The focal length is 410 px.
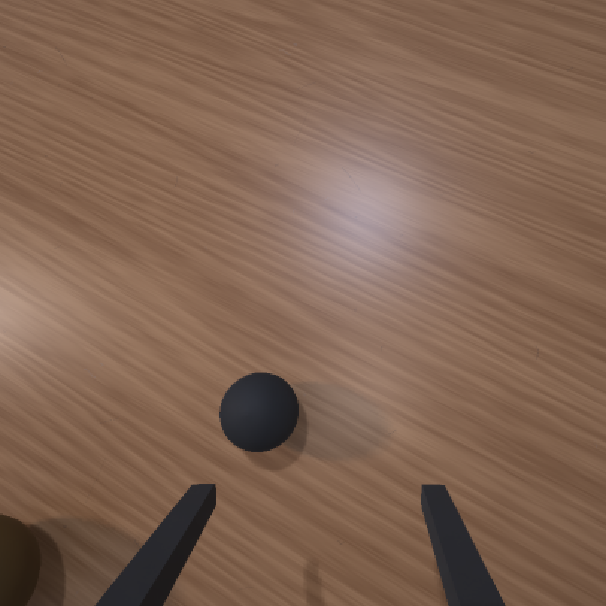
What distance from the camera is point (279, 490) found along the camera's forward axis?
0.241 meters

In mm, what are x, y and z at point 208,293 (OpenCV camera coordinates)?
(-60, -6, 277)

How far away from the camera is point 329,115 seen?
0.285 m

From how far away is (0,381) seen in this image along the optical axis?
298mm

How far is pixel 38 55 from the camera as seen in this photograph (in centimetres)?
35.5

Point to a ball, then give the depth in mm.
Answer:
(258, 412), 210 mm

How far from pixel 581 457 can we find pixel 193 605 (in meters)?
0.231

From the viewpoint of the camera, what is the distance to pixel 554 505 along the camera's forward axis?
205 millimetres

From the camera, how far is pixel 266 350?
260 mm

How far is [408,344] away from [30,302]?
0.259 m

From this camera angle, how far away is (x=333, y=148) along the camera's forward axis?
0.279 m

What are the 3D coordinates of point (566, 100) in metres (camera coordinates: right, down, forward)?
(0.173, -0.132, 0.248)

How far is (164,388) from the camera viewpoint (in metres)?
0.270
